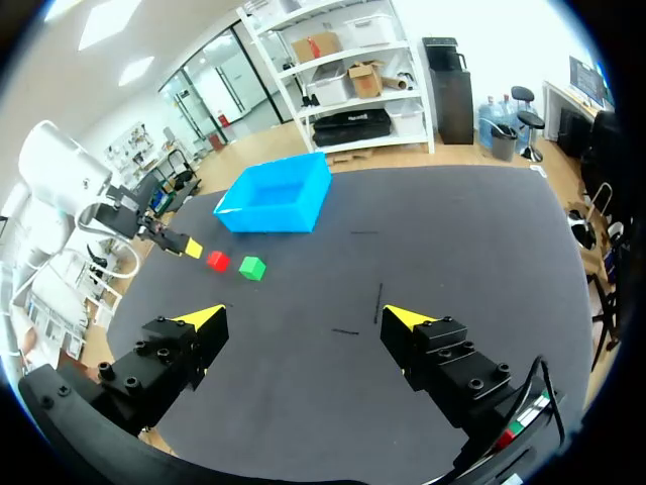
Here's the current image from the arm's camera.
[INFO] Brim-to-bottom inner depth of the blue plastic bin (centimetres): 7 cm
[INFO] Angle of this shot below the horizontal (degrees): 47 degrees
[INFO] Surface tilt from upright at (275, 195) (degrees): 86 degrees
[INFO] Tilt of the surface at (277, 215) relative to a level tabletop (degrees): 89 degrees
